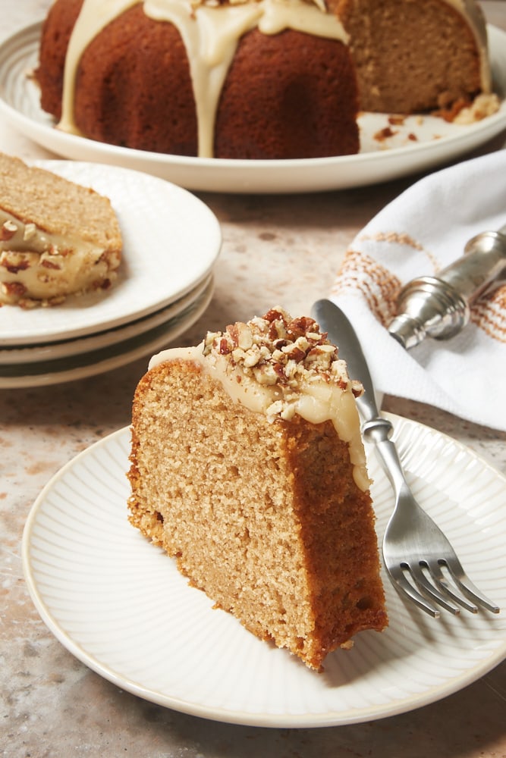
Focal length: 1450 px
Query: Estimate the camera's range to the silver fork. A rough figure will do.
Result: 24 in
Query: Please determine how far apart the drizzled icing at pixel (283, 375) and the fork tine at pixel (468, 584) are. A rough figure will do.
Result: 5 in
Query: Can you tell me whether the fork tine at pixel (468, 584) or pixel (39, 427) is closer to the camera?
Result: the fork tine at pixel (468, 584)
